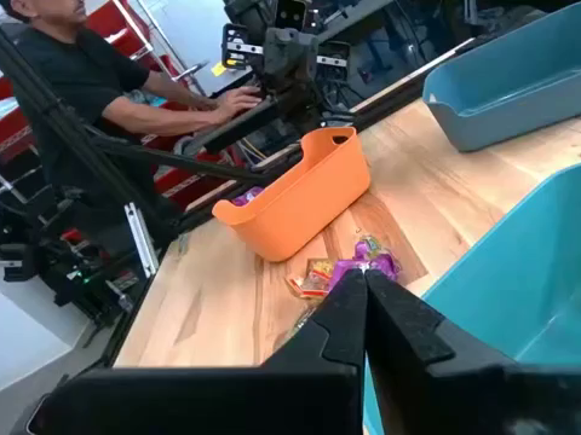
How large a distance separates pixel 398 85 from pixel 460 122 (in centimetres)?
42.2

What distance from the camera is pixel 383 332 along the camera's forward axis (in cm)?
7.8

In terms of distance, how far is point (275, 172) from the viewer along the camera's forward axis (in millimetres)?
775

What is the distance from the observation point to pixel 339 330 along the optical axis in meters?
0.069

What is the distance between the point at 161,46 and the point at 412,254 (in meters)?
2.810

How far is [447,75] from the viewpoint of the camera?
1.690ft

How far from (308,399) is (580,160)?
413mm

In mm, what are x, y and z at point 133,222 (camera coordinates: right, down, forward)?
(-290, 10, 768)

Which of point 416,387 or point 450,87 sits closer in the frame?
point 416,387

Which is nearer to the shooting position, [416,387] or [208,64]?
[416,387]

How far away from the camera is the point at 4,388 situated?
270.9 centimetres

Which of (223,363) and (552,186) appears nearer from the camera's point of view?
(552,186)

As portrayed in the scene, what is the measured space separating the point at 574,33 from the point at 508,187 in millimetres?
238

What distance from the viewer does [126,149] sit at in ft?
2.458

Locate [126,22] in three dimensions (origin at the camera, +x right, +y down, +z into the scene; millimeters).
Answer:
(-996, -1197, 2510)

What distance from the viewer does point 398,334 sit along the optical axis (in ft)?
0.223

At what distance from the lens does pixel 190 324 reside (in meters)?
0.508

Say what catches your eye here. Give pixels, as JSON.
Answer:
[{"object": "person", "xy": [69, 73]}]
